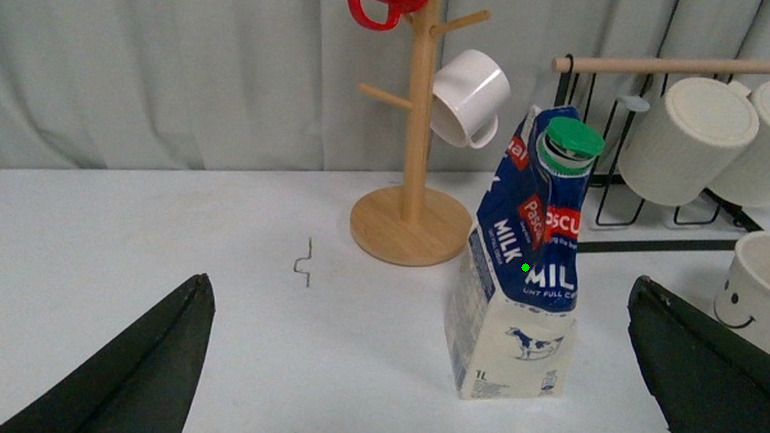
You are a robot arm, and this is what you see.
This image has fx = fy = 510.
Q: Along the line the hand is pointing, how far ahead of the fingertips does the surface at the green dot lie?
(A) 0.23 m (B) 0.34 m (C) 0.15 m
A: (C)
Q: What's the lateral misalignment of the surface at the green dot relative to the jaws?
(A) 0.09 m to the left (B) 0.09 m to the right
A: (B)
